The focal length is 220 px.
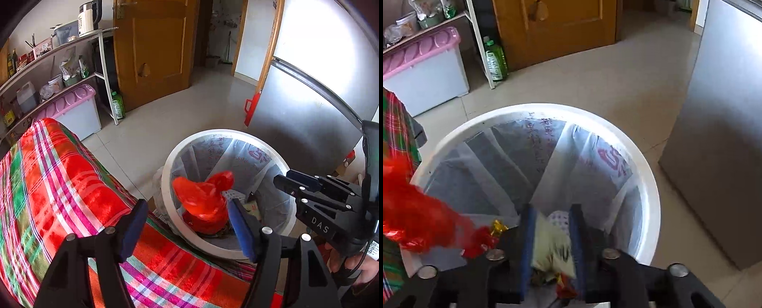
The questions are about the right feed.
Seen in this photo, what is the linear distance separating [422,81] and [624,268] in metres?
1.13

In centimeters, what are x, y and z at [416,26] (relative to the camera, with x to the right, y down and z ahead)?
(-80.6, -69.3, 83.4)

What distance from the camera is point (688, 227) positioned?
2.004 feet

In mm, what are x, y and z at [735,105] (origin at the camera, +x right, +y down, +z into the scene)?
(347, -102, 374)

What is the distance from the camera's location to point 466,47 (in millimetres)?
1181

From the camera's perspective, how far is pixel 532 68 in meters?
1.19

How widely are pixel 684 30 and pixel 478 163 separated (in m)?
2.33

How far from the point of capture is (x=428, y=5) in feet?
2.53

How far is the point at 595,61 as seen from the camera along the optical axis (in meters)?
1.24

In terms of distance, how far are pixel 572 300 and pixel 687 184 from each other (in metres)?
0.52

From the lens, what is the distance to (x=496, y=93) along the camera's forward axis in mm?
1048

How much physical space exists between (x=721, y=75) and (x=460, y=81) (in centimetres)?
107.2

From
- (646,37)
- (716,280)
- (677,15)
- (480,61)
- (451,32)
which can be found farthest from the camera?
(677,15)

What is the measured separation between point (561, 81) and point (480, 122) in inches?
36.75

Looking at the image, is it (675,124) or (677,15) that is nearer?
(675,124)

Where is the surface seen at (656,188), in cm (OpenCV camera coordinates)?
(7.1, 2.8, 17.9)

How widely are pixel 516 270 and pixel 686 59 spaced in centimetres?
169.3

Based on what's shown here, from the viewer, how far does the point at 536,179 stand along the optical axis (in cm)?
32.1

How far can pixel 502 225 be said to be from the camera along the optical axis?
0.984ft

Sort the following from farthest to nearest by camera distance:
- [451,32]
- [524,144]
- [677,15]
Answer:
[677,15] → [451,32] → [524,144]

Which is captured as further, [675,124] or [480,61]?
[480,61]

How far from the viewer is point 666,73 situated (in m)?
1.21

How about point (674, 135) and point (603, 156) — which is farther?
point (674, 135)
